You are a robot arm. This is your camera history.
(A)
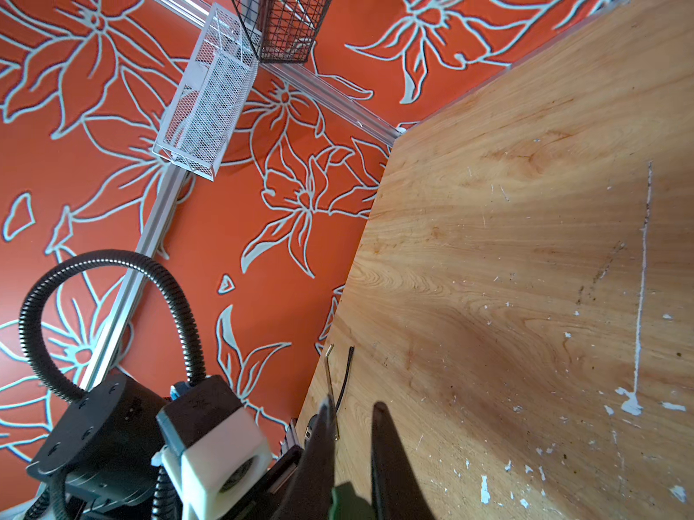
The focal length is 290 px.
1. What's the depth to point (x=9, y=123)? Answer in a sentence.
Looking through the camera, point (x=9, y=123) is about 533 mm away.
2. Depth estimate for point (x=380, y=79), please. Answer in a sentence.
From the viewpoint of this photo, point (x=380, y=79) is 608 mm away.
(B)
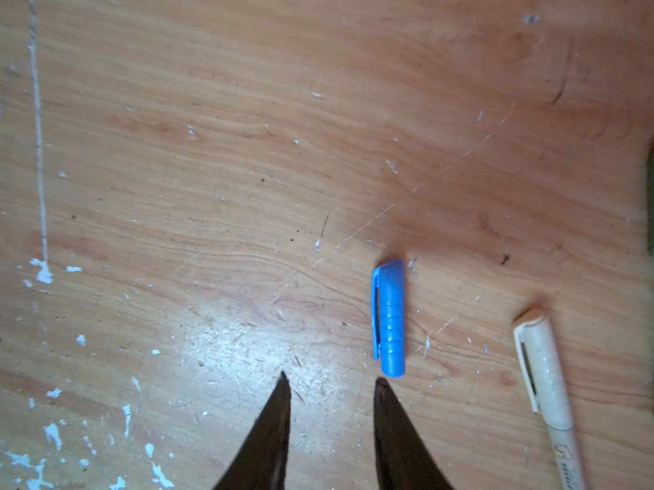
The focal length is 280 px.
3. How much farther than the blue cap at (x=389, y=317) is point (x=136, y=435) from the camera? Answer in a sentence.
Taking the blue cap at (x=389, y=317) as the reference, point (x=136, y=435) is farther away by 47 mm.
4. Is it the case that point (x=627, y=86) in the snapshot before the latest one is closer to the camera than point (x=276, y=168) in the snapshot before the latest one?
yes
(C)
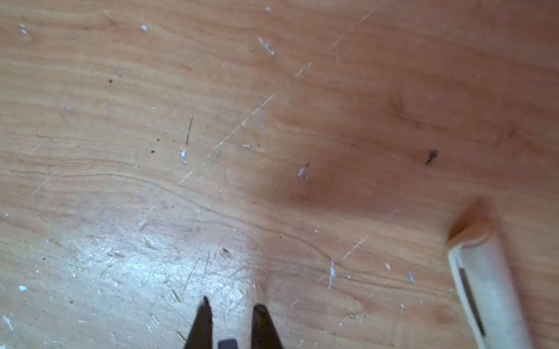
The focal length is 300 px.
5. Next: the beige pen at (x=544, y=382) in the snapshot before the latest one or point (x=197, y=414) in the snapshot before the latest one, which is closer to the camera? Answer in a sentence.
For the beige pen at (x=544, y=382) in the snapshot before the latest one versus point (x=197, y=414) in the snapshot before the latest one, closer to the camera is the beige pen at (x=544, y=382) in the snapshot before the latest one.
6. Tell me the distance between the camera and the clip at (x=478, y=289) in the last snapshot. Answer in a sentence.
The clip at (x=478, y=289) in the last snapshot has a depth from the camera of 124 mm.
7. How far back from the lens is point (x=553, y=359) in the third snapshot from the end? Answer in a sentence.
The z-distance from the camera to point (x=553, y=359) in the third snapshot from the end is 246 mm.
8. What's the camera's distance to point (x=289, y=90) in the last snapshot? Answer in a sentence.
Point (x=289, y=90) in the last snapshot sits 116 mm from the camera.
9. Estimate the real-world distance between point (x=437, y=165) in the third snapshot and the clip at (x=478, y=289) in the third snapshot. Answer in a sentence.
Going straight from point (x=437, y=165) in the third snapshot to the clip at (x=478, y=289) in the third snapshot covers 44 mm.
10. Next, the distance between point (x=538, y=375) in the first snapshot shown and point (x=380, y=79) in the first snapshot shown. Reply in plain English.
Straight-line distance, point (x=538, y=375) in the first snapshot shown to point (x=380, y=79) in the first snapshot shown: 586 mm.
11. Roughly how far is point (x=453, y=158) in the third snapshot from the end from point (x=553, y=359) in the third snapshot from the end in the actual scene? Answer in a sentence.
Measured point to point, point (x=453, y=158) in the third snapshot from the end and point (x=553, y=359) in the third snapshot from the end are 335 mm apart.
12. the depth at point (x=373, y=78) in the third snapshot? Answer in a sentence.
The distance between the lens and point (x=373, y=78) in the third snapshot is 115 mm.
